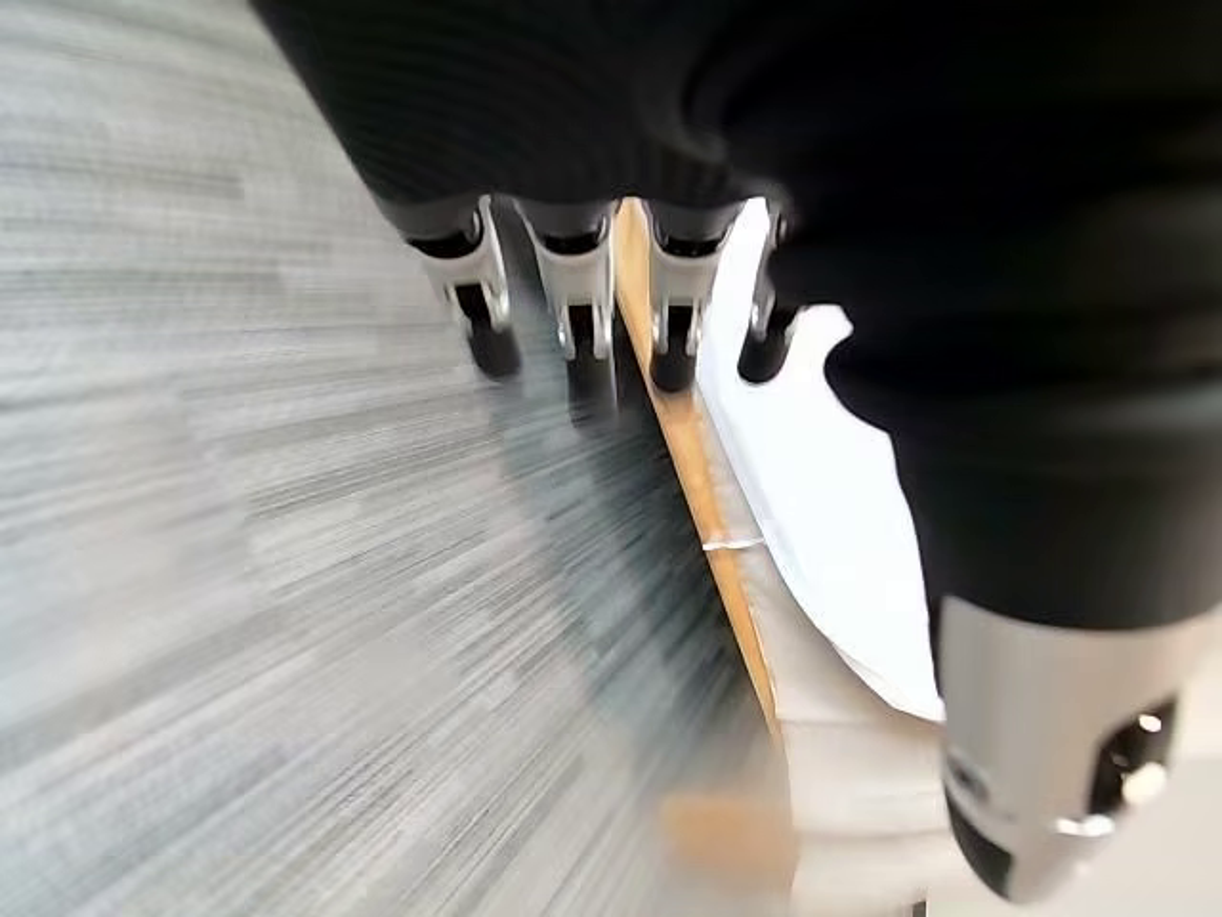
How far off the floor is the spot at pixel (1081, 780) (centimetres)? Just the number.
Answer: 57.6
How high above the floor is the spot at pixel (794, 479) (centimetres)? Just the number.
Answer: 35.1
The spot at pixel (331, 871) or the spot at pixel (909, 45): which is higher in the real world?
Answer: spot at pixel (909, 45)
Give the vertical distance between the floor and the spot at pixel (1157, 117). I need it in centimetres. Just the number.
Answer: 59.2
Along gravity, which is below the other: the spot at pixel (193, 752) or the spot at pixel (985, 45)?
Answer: spot at pixel (193, 752)
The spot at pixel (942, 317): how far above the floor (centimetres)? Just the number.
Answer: 57.6
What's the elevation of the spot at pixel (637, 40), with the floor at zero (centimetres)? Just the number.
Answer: 56.0
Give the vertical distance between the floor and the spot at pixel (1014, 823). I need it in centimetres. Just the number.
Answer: 56.8
